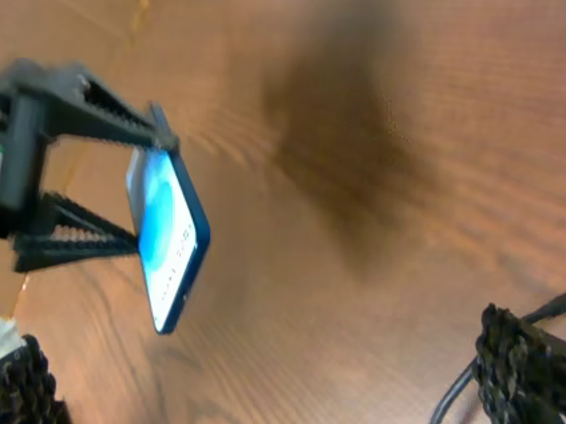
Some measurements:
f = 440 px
What is the depth value of pixel [542, 268]?
22.8 centimeters
Do you think pixel [553, 413] or pixel [456, 0] is closer to the camera?
pixel [553, 413]
How much distance separates the camera from pixel [242, 107]?
45.7 centimeters
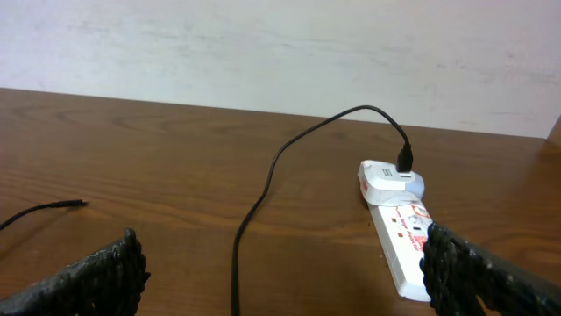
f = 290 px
What is the depth value of pixel [220, 286]?
26.3 centimeters
Do you think pixel [484, 64] or pixel [508, 277] is closer to the camera?
pixel [508, 277]
How much distance separates the camera from pixel [127, 44]?
56.1 centimeters
